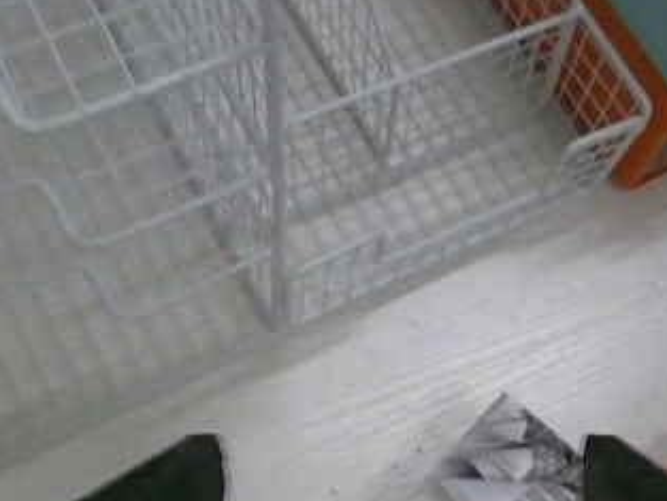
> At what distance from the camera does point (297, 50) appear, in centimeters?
Roughly 46.9 cm.
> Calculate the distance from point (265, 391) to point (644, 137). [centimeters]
Roughly 21.7 cm.
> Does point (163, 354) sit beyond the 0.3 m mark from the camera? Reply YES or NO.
YES.
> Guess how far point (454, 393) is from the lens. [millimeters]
Roughly 388 mm.
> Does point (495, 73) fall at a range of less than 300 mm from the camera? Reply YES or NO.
NO.
